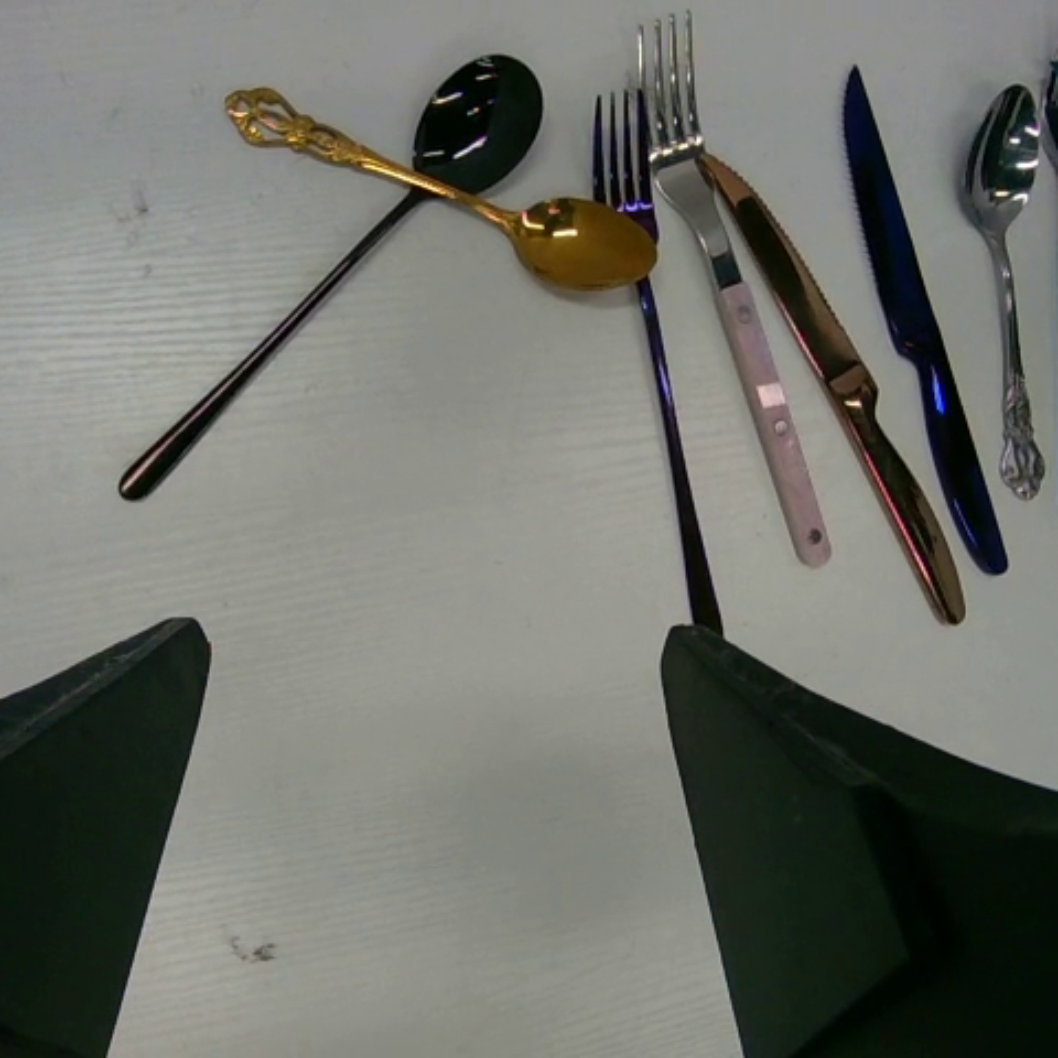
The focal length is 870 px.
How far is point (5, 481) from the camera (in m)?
0.298
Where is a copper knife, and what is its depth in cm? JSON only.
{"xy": [823, 340], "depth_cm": 34.2}
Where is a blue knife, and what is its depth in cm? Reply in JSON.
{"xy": [902, 292], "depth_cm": 34.6}
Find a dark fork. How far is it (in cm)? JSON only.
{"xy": [618, 166], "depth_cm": 32.5}
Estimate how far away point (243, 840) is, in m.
0.314
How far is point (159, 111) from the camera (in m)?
0.303
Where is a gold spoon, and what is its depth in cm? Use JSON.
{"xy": [574, 243], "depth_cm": 31.1}
